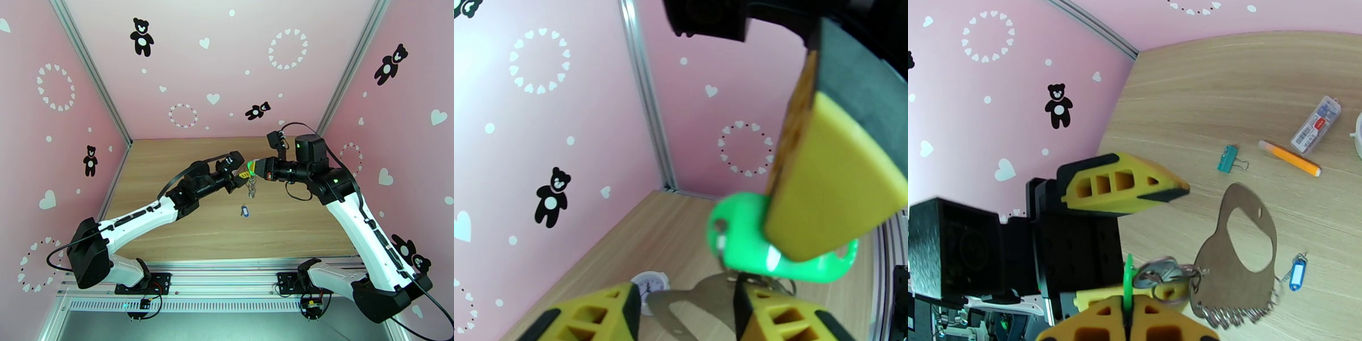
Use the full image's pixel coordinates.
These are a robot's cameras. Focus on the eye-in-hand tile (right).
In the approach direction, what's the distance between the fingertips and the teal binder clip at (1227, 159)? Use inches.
I'd say 14.5 in.
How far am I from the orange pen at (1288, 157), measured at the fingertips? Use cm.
The gap is 39.9 cm.
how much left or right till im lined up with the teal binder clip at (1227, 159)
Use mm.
191 mm right, approximately.
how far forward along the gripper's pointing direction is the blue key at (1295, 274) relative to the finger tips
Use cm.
The blue key at (1295, 274): 14.4 cm.
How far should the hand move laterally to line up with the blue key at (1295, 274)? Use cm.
Roughly 25.6 cm right.
